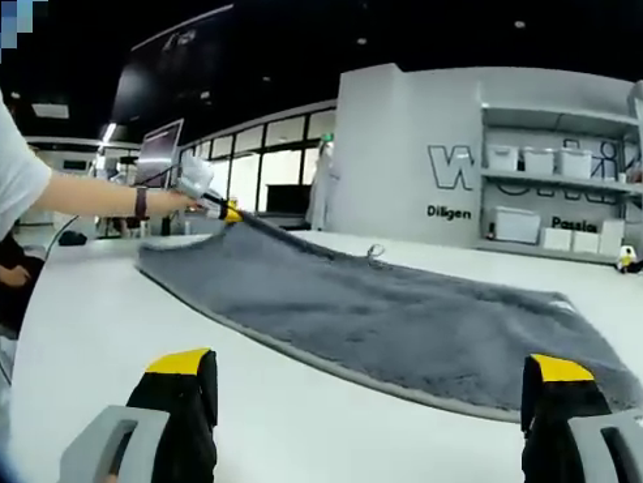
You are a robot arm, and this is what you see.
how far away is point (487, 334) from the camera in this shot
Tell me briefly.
0.7 feet from the camera.
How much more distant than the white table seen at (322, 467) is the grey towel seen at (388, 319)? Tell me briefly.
0.6 feet.
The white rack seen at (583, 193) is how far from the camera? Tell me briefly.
Looks like 5.4 feet.
